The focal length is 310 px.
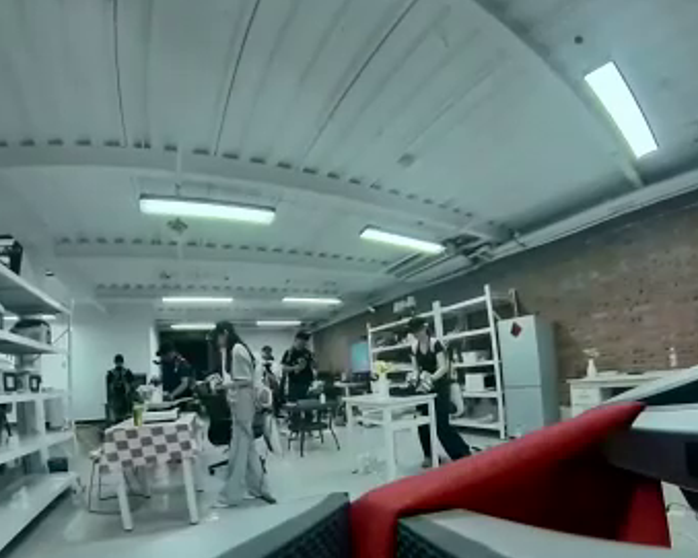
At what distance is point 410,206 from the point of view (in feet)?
12.037

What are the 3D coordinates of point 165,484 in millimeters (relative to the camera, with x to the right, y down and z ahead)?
(-2068, 2171, 2664)

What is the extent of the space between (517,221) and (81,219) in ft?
18.728

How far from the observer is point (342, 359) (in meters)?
6.187

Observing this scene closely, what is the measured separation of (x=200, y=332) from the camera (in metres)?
5.504

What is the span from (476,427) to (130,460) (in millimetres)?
4302

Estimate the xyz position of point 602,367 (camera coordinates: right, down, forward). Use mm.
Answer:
(3160, 970, 3107)

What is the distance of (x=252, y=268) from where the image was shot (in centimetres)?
504.6

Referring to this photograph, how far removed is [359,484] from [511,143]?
3.603 meters

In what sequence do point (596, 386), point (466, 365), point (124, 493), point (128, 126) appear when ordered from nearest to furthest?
point (124, 493) < point (128, 126) < point (596, 386) < point (466, 365)

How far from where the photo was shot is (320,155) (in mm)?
2878

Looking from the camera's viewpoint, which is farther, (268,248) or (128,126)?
(268,248)

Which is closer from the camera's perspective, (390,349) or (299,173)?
(299,173)

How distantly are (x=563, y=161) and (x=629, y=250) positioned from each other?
139.4 cm

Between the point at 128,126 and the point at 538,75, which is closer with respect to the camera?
the point at 538,75

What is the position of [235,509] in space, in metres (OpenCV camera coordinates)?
(-0.989, 1.901, 2.087)

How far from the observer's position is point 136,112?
6.658 feet

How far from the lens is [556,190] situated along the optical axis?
136.28 inches

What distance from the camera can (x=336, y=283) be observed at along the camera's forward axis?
19.599ft

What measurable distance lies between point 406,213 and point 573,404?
2968 mm

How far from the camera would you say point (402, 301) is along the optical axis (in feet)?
18.541

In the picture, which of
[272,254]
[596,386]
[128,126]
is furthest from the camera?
[272,254]

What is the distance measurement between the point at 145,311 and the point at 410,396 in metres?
4.953
